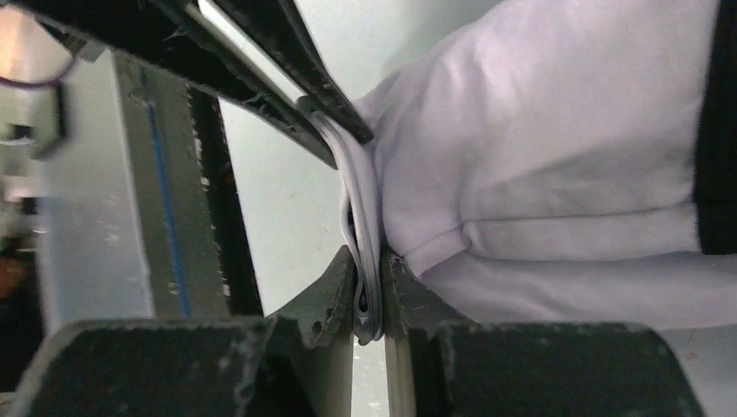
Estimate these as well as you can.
<question>Which is at a greater distance from the camera, point (294, 360) or point (478, 239)? Answer in a sentence.</question>
<answer>Of point (294, 360) and point (478, 239), the one farther from the camera is point (478, 239).</answer>
<question>Length of the straight line joining point (537, 276) and point (673, 117)? [inches] Answer in a sentence.</question>
<answer>As the crow flies, point (537, 276) to point (673, 117) is 2.0 inches.</answer>
<question>Which one is farther, camera-wise: point (673, 117) or point (186, 102)? Answer in a sentence.</question>
<answer>Comparing point (186, 102) and point (673, 117), the more distant object is point (186, 102).</answer>
<question>What's the range from the camera to point (175, 322)? [inches] Answer in a sentence.</question>
<answer>From where the picture was taken, point (175, 322) is about 1.4 inches away.</answer>
<question>How far does point (701, 386) lie from the point of view of this shot? [inches] Answer in a sentence.</question>
<answer>The photo places point (701, 386) at a depth of 3.9 inches.</answer>
